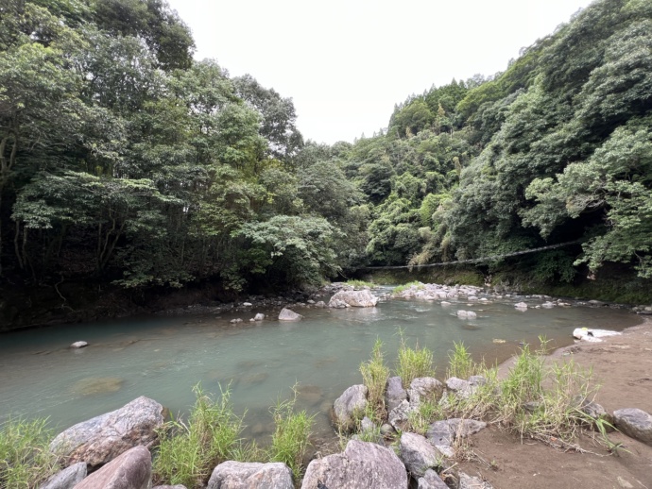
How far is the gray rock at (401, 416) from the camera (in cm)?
287.3
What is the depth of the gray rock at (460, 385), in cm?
333.7
